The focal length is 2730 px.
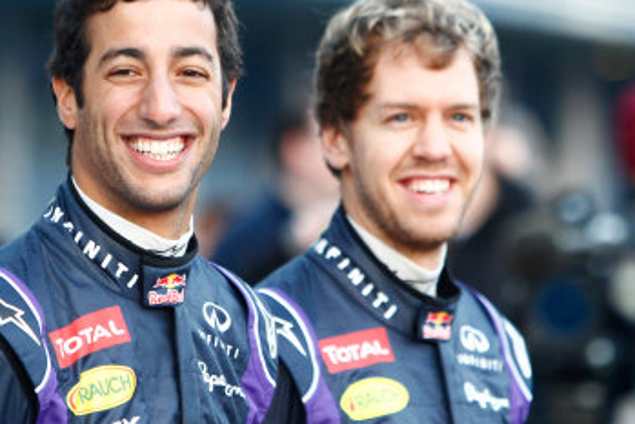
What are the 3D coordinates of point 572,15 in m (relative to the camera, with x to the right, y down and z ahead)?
(2.32, -1.79, 25.04)

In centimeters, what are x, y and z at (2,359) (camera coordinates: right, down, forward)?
(-42, 20, 361)

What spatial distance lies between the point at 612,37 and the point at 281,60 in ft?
13.2

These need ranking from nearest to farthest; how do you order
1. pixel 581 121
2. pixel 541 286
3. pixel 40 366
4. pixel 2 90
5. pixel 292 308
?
pixel 40 366
pixel 292 308
pixel 541 286
pixel 2 90
pixel 581 121

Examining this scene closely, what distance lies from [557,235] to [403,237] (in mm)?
3155

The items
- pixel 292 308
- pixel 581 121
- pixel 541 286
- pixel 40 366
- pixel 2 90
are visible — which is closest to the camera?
pixel 40 366

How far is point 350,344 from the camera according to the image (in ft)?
15.6

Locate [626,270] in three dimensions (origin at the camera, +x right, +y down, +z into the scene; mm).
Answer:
(946, 178, 8389)

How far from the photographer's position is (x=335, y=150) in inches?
202

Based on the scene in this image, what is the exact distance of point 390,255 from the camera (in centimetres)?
493

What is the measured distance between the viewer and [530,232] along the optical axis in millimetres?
8068

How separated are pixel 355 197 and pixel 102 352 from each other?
1.28 m

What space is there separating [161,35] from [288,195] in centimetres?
597

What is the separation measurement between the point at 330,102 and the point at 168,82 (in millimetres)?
1177

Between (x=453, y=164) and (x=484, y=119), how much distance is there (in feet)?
1.28

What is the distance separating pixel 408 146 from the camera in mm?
4841

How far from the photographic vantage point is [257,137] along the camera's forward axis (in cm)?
2427

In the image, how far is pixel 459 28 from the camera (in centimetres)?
495

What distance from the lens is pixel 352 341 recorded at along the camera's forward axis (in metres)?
4.77

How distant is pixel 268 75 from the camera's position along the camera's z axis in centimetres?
2452

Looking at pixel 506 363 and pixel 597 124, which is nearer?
pixel 506 363

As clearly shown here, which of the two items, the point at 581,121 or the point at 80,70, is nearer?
the point at 80,70

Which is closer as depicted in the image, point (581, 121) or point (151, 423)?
point (151, 423)
